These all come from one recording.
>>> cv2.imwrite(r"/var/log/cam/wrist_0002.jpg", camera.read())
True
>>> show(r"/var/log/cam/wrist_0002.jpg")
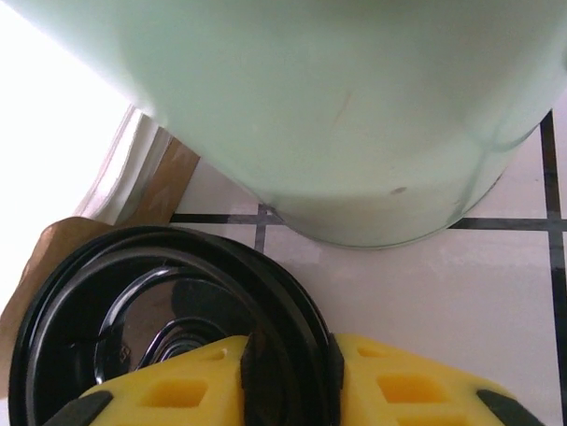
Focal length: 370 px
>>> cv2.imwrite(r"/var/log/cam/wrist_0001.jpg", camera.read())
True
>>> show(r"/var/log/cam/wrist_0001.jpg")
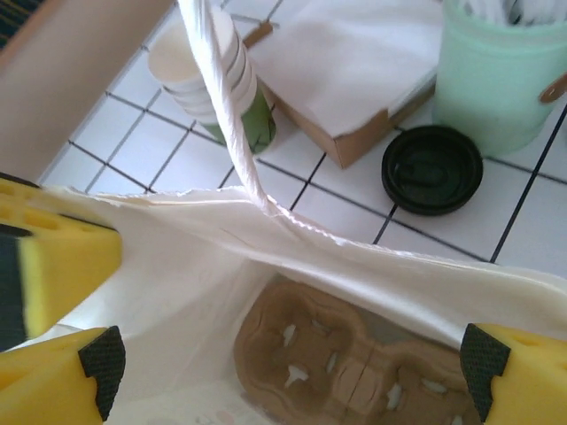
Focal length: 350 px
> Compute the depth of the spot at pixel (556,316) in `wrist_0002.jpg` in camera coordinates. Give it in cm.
11.1 centimeters.
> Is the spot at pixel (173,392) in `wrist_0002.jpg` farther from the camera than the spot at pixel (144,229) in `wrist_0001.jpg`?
No.
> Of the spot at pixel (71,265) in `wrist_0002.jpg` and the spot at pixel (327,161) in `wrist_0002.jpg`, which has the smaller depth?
The spot at pixel (327,161) in `wrist_0002.jpg`.
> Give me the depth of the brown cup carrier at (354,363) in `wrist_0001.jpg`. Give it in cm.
27.4 centimeters.
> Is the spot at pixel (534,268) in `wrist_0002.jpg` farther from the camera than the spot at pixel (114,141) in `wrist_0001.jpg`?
No.
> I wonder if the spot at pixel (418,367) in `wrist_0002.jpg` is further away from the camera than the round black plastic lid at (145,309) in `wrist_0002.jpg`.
No.
